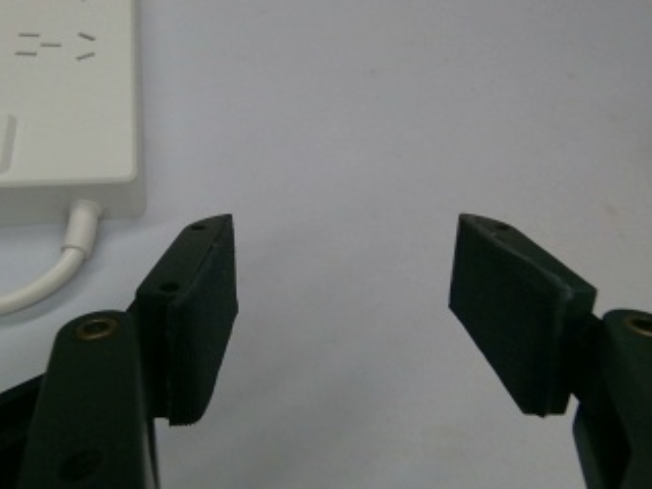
### Is pixel (94, 143) less than 30 cm out from the lens? Return a boolean.
True

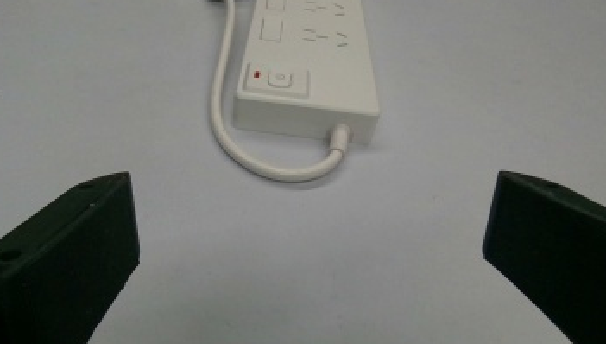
### Is the white power strip near (309, 54) less than 20 cm out from the lens? Return a boolean.
False

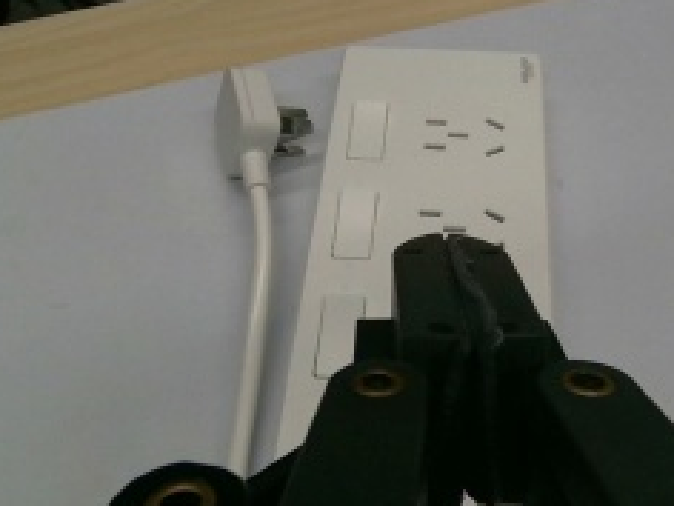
### Is the plug near (249, 121) less than 60 cm out from the lens? Return a boolean.
True

